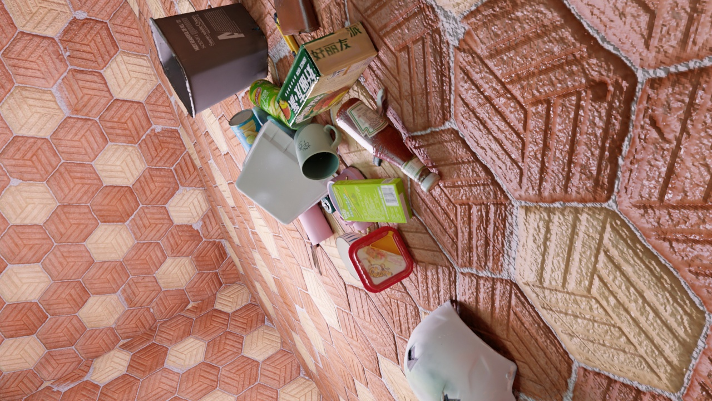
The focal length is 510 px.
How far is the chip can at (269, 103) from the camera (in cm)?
120.2
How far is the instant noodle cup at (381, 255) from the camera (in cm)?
108.2
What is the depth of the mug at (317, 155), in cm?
108.9
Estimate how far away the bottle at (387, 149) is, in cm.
84.9
